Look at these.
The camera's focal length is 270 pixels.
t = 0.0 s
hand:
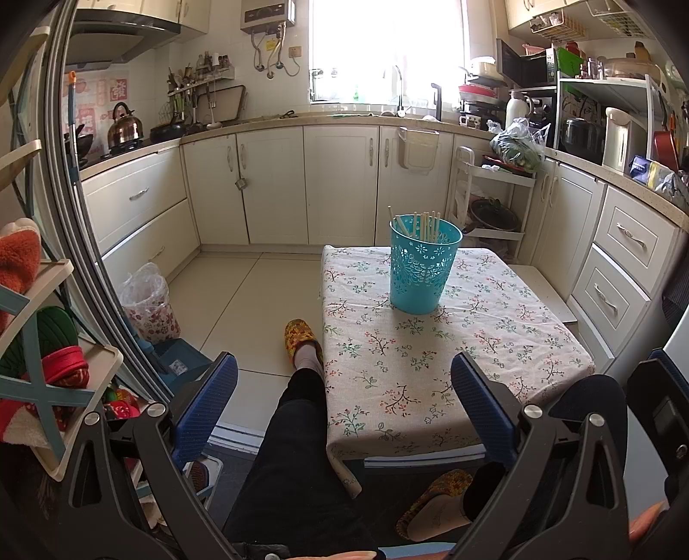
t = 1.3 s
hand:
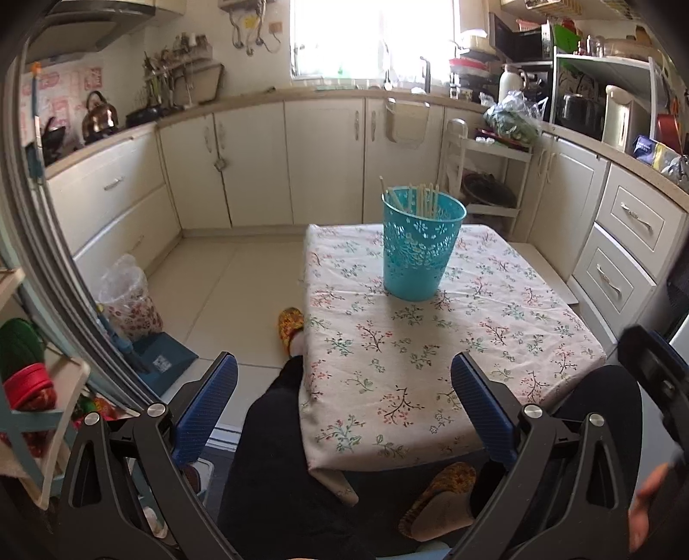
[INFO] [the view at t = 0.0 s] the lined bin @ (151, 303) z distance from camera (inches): 31.7
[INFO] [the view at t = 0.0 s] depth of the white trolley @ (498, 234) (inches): 42.5
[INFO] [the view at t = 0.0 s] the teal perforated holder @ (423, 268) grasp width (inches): 4.4
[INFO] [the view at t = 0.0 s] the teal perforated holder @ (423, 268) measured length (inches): 7.8
